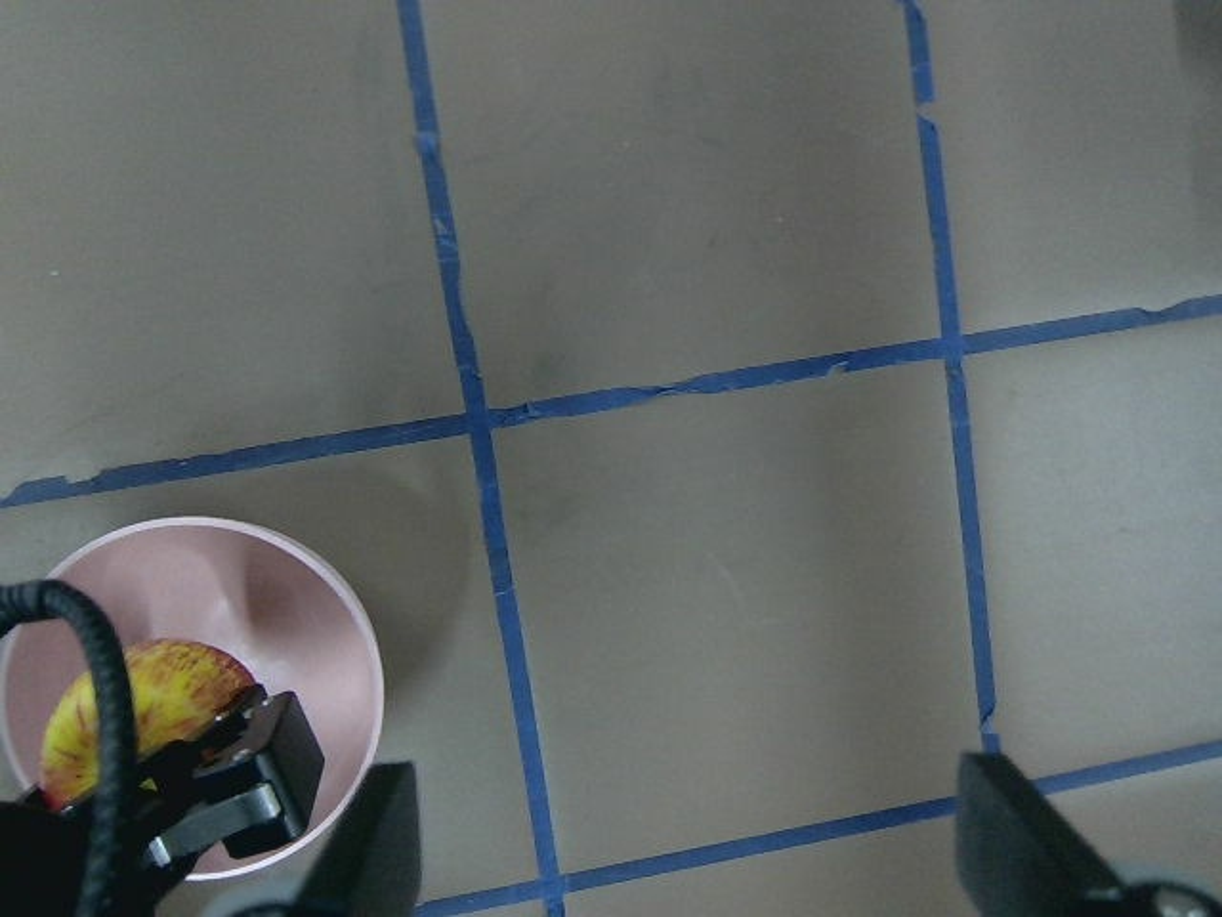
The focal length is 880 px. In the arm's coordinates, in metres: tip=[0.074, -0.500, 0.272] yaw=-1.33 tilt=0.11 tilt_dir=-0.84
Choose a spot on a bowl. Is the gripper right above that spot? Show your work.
Bowl: at (226, 583)
Going straight down, the gripper lands at: (588, 557)
Gap right in the picture ≈ -0.169 m
Gap up in the picture ≈ -0.007 m
Picture right, in the arm's axes = (cos(yaw), sin(yaw)) = (cos(-1.33), sin(-1.33)) = (0.238, -0.971)
Picture up, in the arm's axes = (-sin(yaw), cos(yaw)) = (0.971, 0.238)
Move = gap right · picture right + gap up · picture up = -0.169 · (0.238, -0.971) + (-0.007) · (0.971, 0.238) = (-0.047, 0.162) m
Target = tip + move = (0.074, -0.500) + (-0.047, 0.162) = (0.027, -0.338) m
Length of the move = √((-0.047)² + 0.162²) = 0.169 m
Lined up (within 0.02 m)? 0.169 ≥ 0.02, so no
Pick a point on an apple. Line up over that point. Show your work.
Apple: at (184, 679)
Going straight down, the gripper lands at: (588, 557)
Gap right in the picture ≈ -0.153 m
Gap up in the picture ≈ -0.024 m
Picture right, in the arm's axes = (cos(yaw), sin(yaw)) = (cos(-1.33), sin(-1.33)) = (0.238, -0.971)
Picture up, in the arm's axes = (-sin(yaw), cos(yaw)) = (0.971, 0.238)
Move = gap right · picture right + gap up · picture up = -0.153 · (0.238, -0.971) + (-0.024) · (0.971, 0.238) = (-0.060, 0.143) m
Target = tip + move = (0.074, -0.500) + (-0.060, 0.143) = (0.014, -0.357) m
Length of the move = √((-0.060)² + 0.143²) = 0.155 m
Lined up before the move (within 0.02 m)? 0.155 ≥ 0.02, so no
